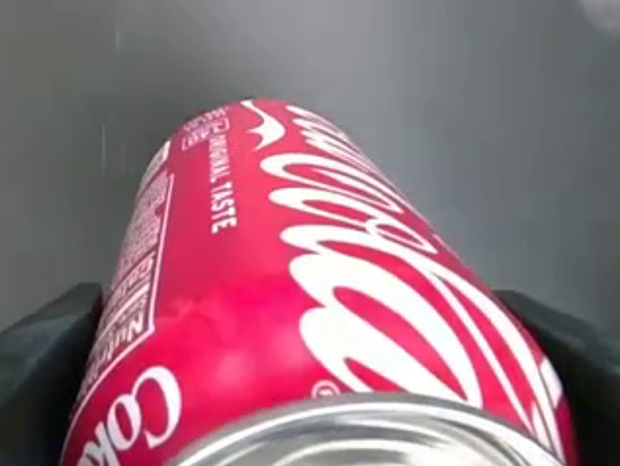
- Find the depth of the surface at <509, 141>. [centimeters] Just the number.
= 24.0
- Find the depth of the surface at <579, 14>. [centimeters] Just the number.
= 23.4
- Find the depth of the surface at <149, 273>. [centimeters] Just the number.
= 8.5
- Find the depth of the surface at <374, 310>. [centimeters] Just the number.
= 7.0
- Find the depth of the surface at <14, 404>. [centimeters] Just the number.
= 6.7
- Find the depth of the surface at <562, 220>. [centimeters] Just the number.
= 24.9
